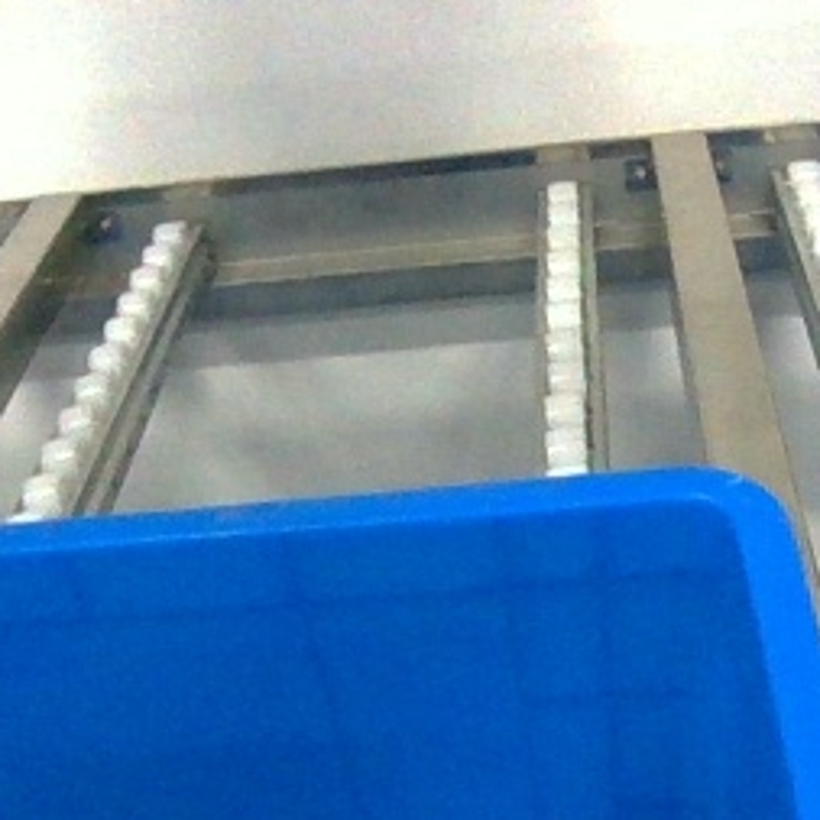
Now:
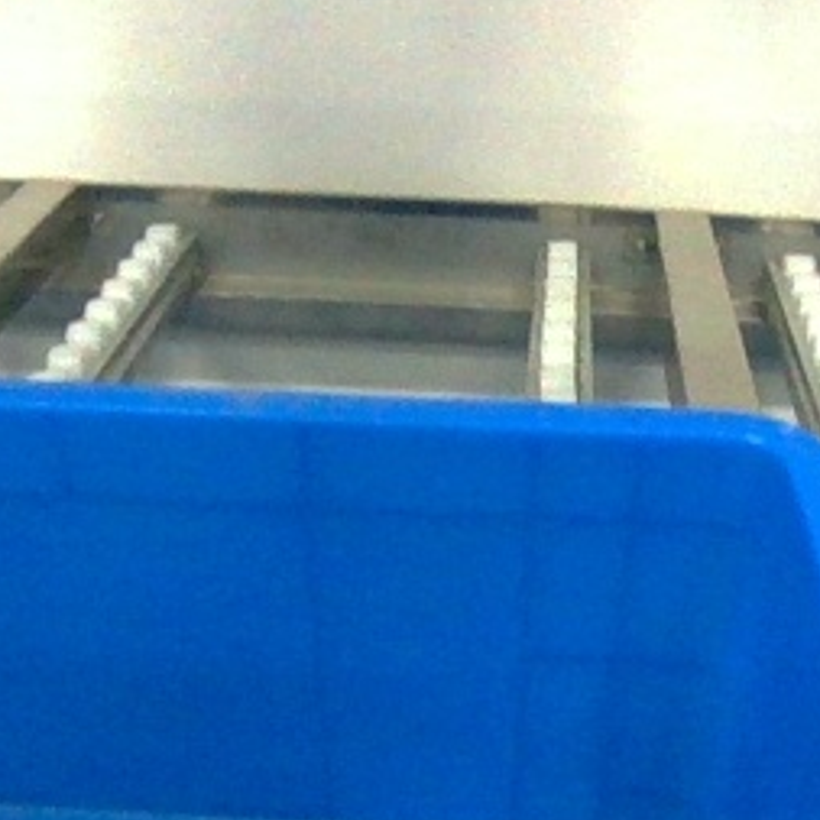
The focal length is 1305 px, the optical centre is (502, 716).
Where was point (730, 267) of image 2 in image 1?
[732, 187]
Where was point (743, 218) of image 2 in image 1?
[743, 130]
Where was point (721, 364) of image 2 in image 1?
[721, 308]
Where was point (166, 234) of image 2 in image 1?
[174, 234]
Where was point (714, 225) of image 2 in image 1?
[712, 144]
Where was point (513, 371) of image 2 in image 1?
[526, 320]
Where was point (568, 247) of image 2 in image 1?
[568, 189]
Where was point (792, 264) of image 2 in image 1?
[796, 172]
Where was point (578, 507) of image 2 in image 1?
[548, 574]
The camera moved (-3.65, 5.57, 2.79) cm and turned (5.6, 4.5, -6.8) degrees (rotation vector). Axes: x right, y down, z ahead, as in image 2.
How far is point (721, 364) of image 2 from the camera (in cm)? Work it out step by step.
In image 1: (721, 308)
Lens distortion: small
Corrected for the turn = (721, 308) rotated by (-5.6, -4.5, 6.8) degrees = (651, 469)
Disparity in y = 469 - 364 = 105 px
Pixels from centre = 469 - 716 = -247 px
Depth = (focal length * move down - pixels from centre * move ahead) / disparity = (1305 * 5.57 - (-247) * 2.79) / 105 = (7268.85 - (-689.13)) / 105 = 7957.98 / 105 = 75.8 cm
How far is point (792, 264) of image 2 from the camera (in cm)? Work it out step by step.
In image 1: (796, 172)
Lens distortion: small
Corrected for the turn = (796, 172) rotated by (-5.6, -4.5, 6.8) degrees = (734, 354)
Disparity in y = 354 - 264 = 90 px
Pixels from centre = 354 - 716 = -362 px
Depth = (focal length * move down - pixels from centre * move ahead) / disparity = (1305 * 5.57 - (-362) * 2.79) / 90 = (7268.85 - (-1009.98)) / 90 = 8278.83 / 90 = 92.0 cm
